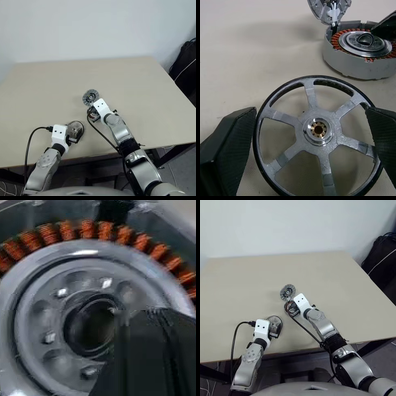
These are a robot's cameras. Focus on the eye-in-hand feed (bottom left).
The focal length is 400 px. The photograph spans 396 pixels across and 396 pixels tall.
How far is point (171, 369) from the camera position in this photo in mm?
69

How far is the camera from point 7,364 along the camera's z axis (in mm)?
101

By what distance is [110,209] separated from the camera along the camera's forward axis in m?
0.128

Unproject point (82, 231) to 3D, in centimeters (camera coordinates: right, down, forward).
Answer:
(-0.5, -2.1, 12.4)

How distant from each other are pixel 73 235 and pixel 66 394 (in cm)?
4.8

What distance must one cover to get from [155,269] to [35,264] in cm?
3.6

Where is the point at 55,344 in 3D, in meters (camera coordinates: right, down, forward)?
(-0.011, 0.012, 0.105)

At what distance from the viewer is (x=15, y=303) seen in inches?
4.27

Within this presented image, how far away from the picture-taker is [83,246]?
0.395ft

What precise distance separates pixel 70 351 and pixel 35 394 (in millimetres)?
14

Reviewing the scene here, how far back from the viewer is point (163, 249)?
12.5 cm

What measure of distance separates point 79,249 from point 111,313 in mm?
22

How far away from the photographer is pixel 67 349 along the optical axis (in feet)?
0.346

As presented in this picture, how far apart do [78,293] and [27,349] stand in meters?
0.021

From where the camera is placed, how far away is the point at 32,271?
0.372 feet

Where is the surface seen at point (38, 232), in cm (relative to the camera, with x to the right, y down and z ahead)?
(-1.8, -2.0, 12.3)

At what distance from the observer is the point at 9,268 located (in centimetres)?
11.5
